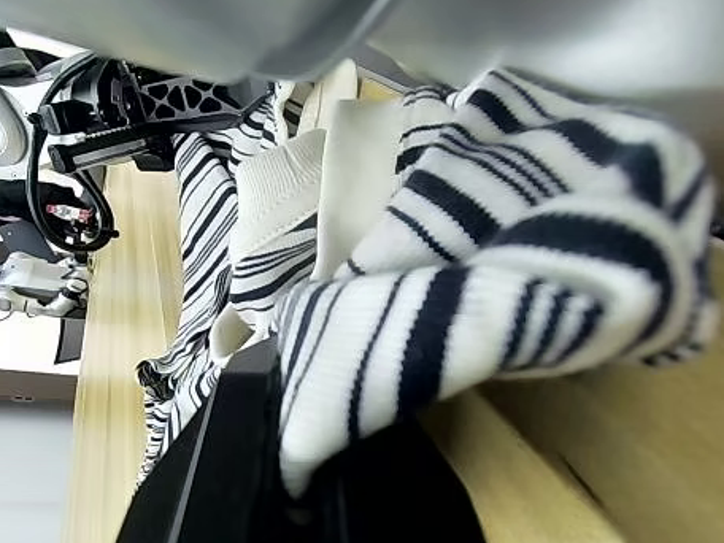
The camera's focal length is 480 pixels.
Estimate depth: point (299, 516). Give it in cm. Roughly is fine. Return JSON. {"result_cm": 6}
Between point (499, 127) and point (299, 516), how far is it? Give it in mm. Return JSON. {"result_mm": 68}
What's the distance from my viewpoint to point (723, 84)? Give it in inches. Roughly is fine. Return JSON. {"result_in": 3}
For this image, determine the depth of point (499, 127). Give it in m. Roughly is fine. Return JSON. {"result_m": 0.08}
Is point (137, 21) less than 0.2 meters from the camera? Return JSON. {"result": true}
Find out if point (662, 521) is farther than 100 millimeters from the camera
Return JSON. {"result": false}
